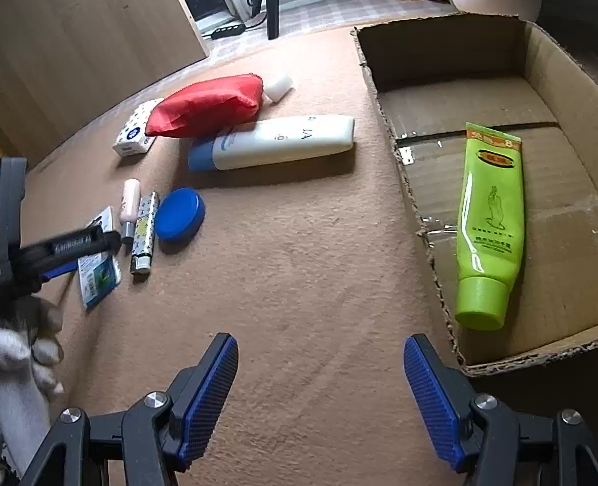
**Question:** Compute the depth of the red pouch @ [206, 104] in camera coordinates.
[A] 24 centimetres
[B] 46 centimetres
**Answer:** A

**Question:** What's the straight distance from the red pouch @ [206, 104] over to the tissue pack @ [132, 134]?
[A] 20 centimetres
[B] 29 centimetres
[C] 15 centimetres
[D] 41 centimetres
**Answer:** C

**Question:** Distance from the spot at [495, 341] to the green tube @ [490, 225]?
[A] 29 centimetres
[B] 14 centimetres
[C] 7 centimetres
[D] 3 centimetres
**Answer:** C

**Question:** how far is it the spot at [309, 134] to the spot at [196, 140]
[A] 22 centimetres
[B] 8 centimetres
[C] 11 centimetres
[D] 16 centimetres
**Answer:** C

